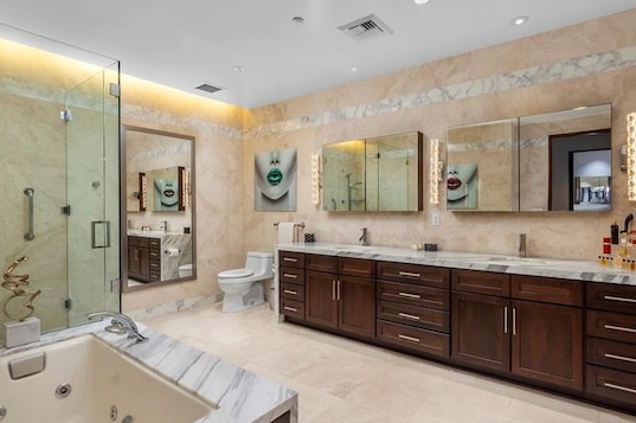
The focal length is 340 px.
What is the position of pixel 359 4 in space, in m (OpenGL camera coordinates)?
(0.32, 1.56, -2.63)

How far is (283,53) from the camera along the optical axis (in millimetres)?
3458

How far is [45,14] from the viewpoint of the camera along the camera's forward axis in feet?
9.40

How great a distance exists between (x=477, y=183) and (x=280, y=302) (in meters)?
2.53

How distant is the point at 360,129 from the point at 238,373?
10.5 ft

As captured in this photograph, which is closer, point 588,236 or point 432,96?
point 588,236

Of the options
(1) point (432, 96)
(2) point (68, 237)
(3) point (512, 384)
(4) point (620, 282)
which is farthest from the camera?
(1) point (432, 96)

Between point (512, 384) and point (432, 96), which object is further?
point (432, 96)

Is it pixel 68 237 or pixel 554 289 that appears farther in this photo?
pixel 68 237

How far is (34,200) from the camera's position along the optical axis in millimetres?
2761

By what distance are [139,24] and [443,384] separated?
12.4ft

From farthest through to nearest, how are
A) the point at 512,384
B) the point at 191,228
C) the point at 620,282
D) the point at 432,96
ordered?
1. the point at 191,228
2. the point at 432,96
3. the point at 512,384
4. the point at 620,282

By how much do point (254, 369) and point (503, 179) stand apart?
274 centimetres

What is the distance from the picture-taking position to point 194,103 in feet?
15.8

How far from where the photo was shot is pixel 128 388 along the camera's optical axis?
5.77ft

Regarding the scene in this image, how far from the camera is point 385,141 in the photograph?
3.81 metres

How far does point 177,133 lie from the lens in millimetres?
4609

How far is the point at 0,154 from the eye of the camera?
104 inches

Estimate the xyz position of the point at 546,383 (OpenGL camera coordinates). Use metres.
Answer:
(1.64, -1.23, -2.31)

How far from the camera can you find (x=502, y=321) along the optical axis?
2477 mm

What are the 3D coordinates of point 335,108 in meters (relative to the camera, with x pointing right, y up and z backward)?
(0.23, 1.28, -4.31)

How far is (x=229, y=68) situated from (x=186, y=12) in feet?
3.36

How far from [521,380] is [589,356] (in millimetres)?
525
